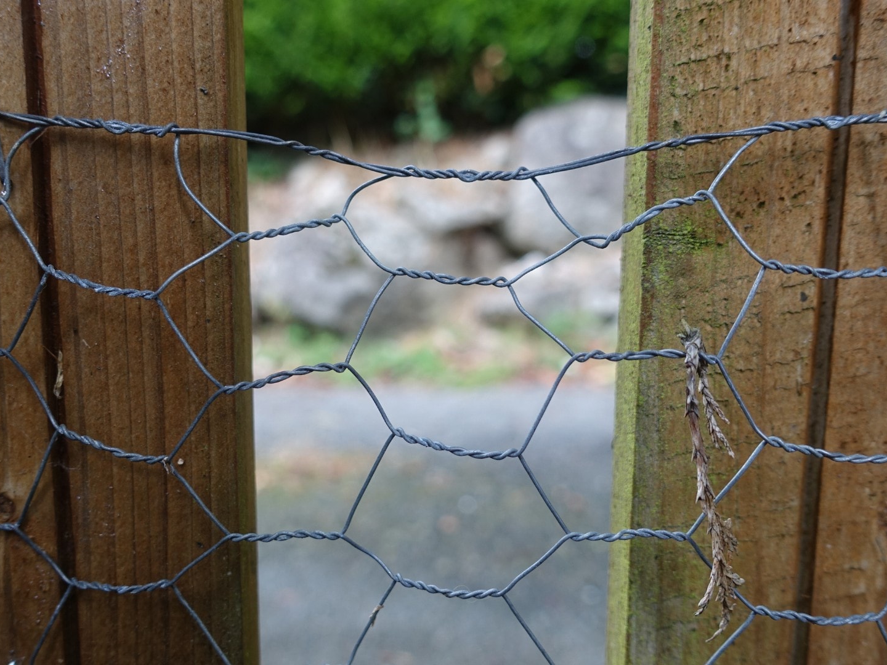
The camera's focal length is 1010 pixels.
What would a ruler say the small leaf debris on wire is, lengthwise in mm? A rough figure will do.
~90 mm
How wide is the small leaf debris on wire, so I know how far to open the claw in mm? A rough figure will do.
~12 mm
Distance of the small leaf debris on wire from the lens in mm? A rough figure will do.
~293 mm
